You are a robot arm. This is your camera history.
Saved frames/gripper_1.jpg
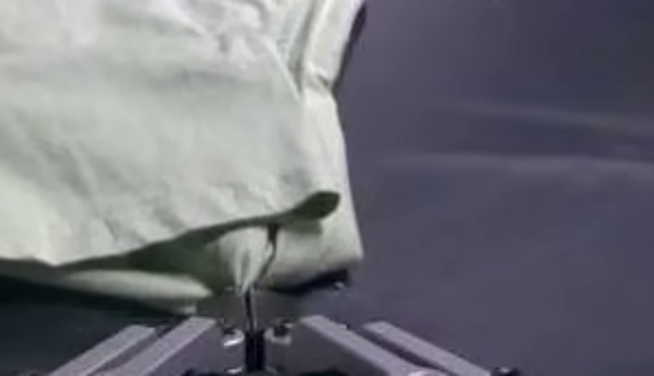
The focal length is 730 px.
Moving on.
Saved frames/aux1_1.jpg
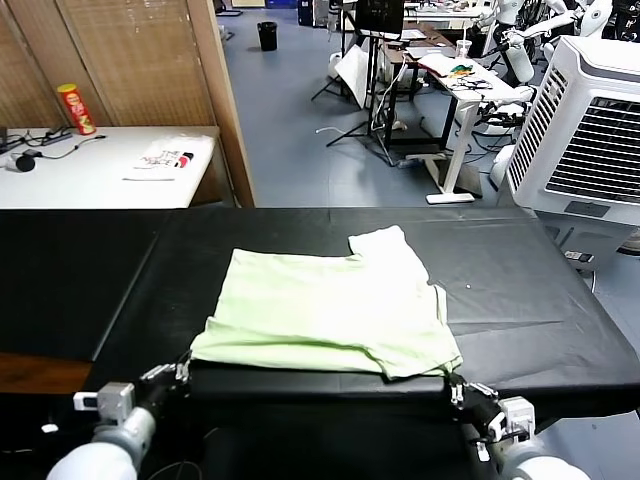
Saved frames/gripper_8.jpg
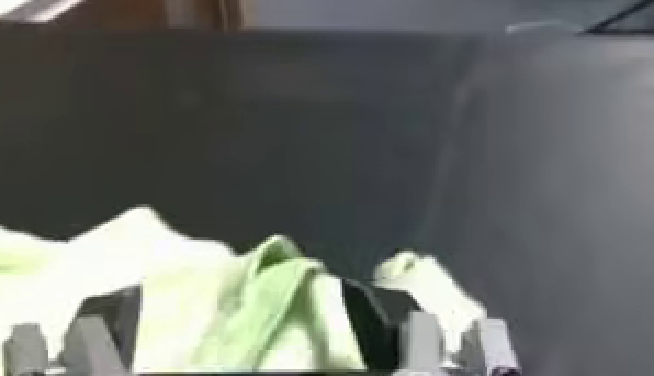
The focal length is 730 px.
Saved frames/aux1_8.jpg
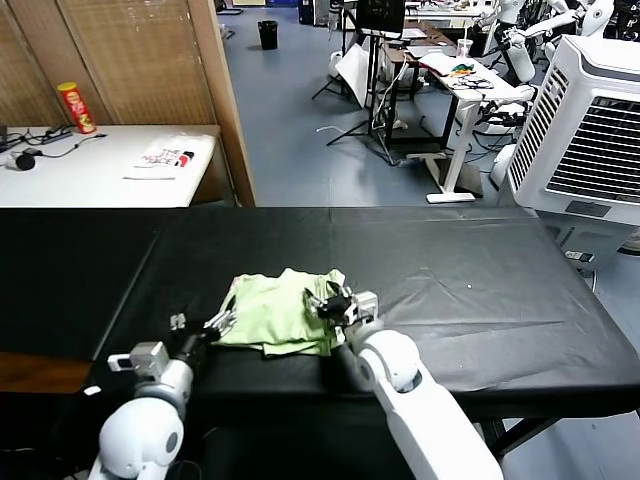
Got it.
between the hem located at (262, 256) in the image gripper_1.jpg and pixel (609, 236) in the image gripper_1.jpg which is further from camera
Pixel (609, 236) in the image gripper_1.jpg
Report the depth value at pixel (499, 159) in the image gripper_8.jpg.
38.5 centimetres
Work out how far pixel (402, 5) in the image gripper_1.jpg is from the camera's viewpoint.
39.6 centimetres
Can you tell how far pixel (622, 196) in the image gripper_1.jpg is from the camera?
31.4 centimetres
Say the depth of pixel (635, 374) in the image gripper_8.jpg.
26.7 centimetres
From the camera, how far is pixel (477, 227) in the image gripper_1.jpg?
28.9 centimetres
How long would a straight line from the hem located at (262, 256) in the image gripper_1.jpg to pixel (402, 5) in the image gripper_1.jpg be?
19.7 centimetres
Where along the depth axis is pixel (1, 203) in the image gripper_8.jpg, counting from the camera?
37.6 centimetres
